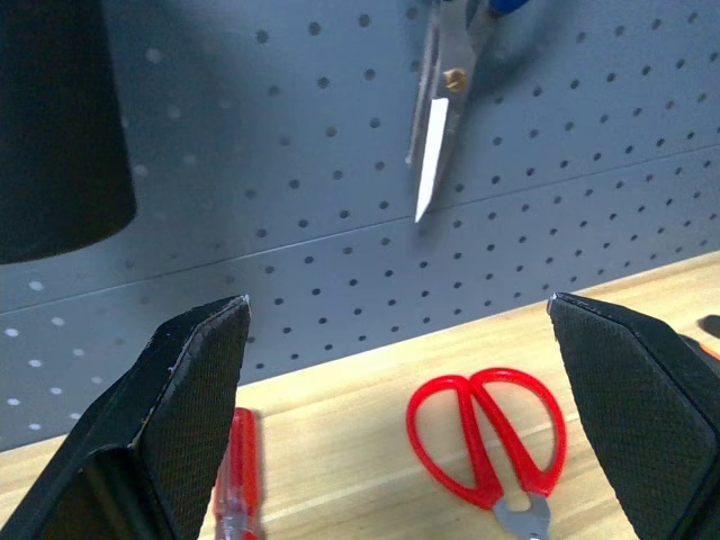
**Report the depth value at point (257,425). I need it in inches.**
11.2 inches, roughly.

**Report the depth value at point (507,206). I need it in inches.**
11.4 inches, roughly.

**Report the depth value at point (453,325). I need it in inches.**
13.4 inches, roughly.

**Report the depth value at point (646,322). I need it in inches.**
3.1 inches, roughly.

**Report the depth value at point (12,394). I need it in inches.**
11.0 inches, roughly.

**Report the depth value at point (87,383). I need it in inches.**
11.5 inches, roughly.

